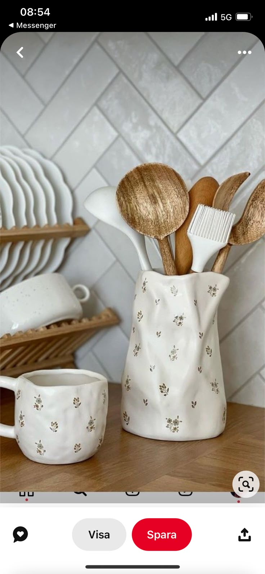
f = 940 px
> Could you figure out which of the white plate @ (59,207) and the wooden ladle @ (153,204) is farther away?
The white plate.
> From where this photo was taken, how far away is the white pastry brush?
1027 mm.
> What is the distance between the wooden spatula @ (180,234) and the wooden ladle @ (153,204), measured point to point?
55 mm.
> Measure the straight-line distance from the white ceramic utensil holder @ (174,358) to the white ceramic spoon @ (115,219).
176 mm.
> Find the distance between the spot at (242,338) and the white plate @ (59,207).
338 mm.
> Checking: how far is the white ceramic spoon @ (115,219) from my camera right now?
1084 mm.
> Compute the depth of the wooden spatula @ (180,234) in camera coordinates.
1064 mm.
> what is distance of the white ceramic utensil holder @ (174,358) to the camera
1041 mm.
